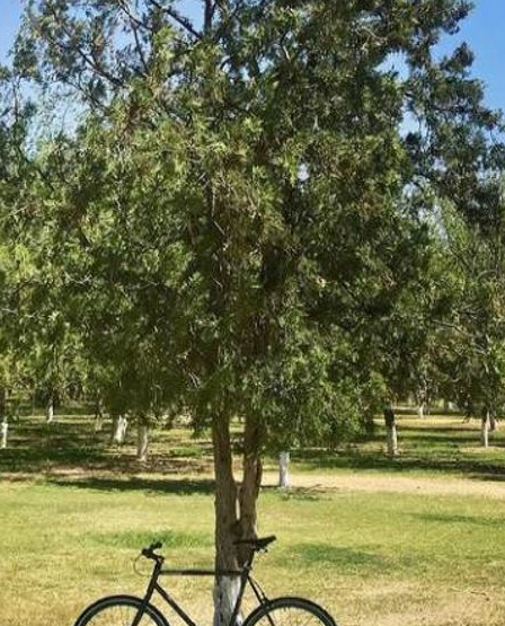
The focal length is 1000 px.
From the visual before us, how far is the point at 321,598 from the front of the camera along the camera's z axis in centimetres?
1208

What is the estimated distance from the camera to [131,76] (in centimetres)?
836

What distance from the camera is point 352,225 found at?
23.7 ft

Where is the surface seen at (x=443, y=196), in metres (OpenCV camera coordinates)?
(1.48, -0.91, 7.93)

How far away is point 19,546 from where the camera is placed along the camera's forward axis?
620 inches

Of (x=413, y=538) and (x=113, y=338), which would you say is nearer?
(x=113, y=338)

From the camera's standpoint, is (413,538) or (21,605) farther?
(413,538)

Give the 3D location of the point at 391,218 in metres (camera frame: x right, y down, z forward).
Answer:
(1.00, -0.69, 7.36)

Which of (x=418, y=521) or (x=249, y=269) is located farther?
(x=418, y=521)

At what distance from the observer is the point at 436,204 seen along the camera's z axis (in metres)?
7.99

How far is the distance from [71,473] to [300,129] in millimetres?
24453

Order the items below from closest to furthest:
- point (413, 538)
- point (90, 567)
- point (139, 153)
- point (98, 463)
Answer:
point (139, 153) → point (90, 567) → point (413, 538) → point (98, 463)

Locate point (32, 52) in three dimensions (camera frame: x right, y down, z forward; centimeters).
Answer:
(-186, -220, 835)

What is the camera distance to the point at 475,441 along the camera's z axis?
50761 millimetres

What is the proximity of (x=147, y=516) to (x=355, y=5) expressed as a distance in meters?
14.7

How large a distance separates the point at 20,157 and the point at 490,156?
363cm

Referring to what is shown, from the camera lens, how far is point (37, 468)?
103ft

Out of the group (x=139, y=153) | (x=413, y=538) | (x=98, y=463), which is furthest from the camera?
(x=98, y=463)

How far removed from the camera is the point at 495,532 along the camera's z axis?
18.5 m

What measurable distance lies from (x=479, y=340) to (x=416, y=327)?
60cm

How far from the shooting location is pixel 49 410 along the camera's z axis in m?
60.7

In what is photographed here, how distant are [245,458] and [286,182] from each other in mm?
2411

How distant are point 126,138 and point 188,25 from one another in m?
2.09
